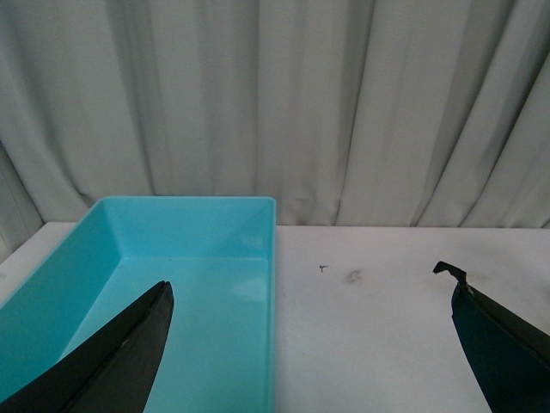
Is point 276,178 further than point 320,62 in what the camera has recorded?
Yes

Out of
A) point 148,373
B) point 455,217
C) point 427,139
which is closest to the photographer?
point 148,373

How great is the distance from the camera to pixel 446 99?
44.8 centimetres

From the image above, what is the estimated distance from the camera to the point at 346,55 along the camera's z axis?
429 millimetres

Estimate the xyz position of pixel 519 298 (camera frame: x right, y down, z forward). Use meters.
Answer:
(0.331, 0.117, 0.460)

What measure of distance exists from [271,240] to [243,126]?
175 mm

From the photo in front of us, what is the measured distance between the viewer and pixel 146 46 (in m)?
0.430

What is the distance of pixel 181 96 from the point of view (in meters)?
0.452

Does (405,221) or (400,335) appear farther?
(405,221)

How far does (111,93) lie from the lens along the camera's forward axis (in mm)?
445

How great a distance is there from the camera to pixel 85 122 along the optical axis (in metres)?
0.479

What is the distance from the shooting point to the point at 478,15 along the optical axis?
0.410 meters

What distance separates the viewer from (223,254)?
51.4 centimetres

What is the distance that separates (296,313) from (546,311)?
324mm

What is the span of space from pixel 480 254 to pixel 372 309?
0.759ft

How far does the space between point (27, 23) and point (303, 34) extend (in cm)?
33.7

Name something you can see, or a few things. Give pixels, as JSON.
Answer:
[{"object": "turquoise bin", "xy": [185, 211]}]

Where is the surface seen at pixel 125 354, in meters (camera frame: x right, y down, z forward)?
(-0.032, 0.031, 0.074)
